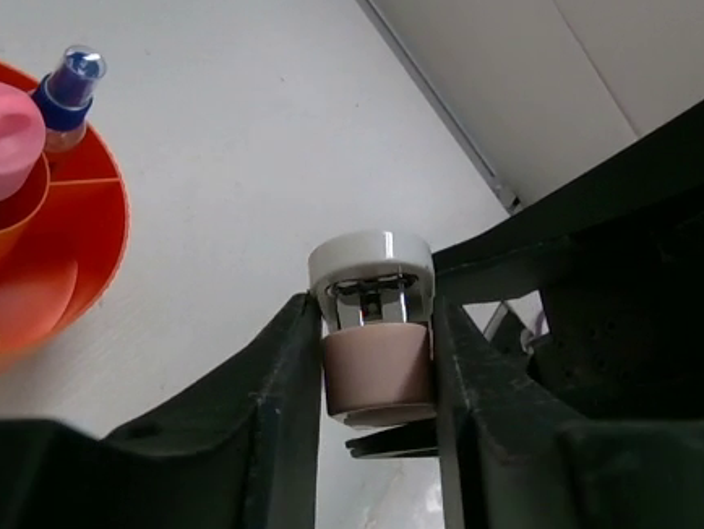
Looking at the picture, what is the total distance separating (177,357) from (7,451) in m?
0.40

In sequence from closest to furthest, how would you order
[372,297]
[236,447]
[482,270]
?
[236,447]
[372,297]
[482,270]

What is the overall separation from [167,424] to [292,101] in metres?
0.52

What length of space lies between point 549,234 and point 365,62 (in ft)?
1.80

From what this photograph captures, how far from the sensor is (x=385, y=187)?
2.008 ft

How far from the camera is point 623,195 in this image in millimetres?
148

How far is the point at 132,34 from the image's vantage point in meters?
0.49

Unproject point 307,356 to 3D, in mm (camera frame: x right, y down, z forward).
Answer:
(-7, 15, 106)

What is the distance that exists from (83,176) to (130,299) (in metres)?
0.10

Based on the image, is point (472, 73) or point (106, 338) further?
point (472, 73)

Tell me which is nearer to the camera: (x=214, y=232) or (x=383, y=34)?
(x=214, y=232)

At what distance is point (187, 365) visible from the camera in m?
0.42

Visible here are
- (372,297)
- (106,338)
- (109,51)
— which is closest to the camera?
(372,297)

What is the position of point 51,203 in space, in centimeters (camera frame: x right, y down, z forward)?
(-14.7, -3.0, 32.3)

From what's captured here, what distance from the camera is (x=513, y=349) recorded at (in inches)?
25.20

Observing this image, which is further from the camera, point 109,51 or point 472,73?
point 472,73

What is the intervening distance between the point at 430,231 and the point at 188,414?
0.56 m

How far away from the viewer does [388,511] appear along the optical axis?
48.3 cm

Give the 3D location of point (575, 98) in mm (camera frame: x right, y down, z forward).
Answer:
(261, -194, 714)

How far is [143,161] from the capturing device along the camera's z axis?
0.46 metres

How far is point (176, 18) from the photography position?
0.52 meters

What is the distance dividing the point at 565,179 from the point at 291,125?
0.38m

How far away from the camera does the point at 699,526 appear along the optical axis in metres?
0.03
